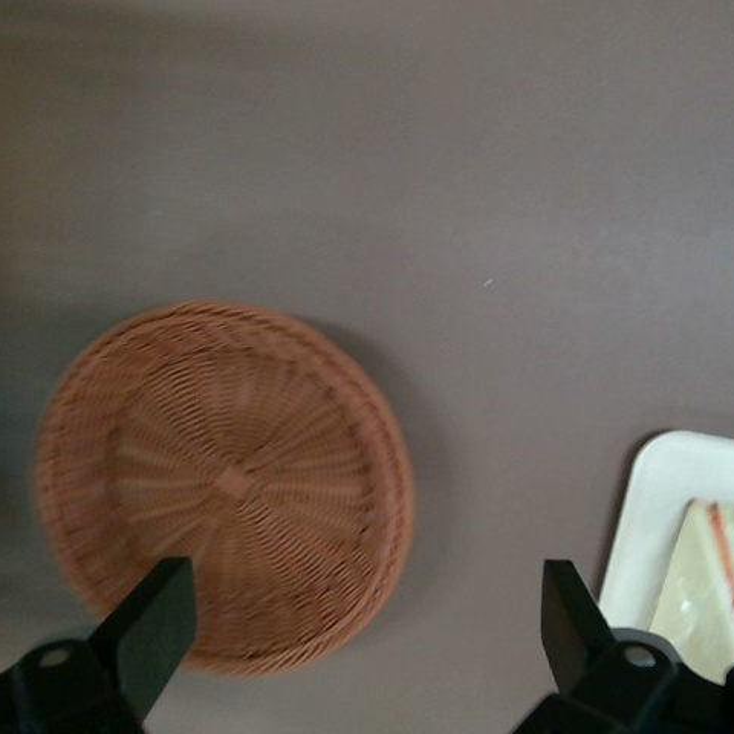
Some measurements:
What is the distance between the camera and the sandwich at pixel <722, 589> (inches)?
~18.8 inches
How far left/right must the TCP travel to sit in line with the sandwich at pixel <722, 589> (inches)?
Right 10.3 inches
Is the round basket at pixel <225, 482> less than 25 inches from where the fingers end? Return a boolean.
True
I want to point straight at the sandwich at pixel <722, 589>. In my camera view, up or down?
Down
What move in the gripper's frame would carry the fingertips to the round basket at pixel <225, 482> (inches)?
Left 5.6 inches, down 3.4 inches and forward 12.1 inches
